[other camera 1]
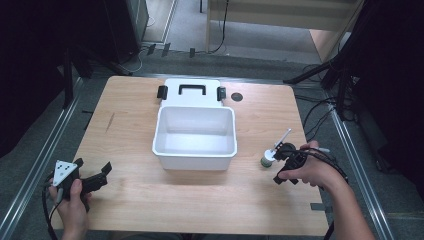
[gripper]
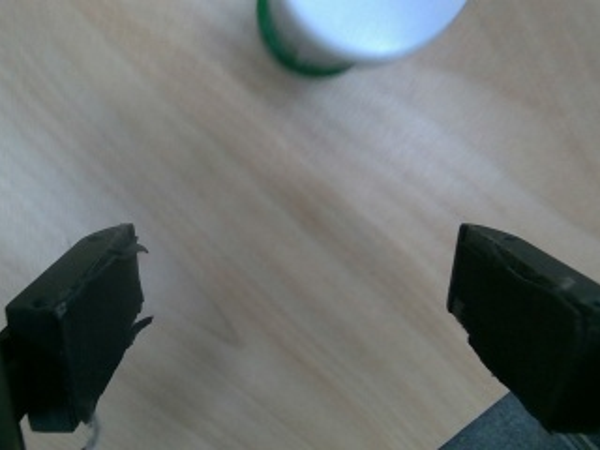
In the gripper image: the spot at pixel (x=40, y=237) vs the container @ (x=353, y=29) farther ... the spot at pixel (x=40, y=237)
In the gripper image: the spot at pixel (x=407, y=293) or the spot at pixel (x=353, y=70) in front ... the spot at pixel (x=353, y=70)
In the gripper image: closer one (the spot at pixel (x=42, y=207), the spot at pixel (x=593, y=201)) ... the spot at pixel (x=42, y=207)
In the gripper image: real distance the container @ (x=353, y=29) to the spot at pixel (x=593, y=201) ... 12.8 centimetres
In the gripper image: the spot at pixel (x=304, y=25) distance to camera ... 7.7 centimetres
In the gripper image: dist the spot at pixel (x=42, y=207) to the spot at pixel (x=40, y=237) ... 1.1 centimetres
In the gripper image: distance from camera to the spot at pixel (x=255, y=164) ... 13.5 centimetres
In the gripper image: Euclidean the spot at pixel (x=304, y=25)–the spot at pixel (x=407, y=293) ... 10.9 centimetres
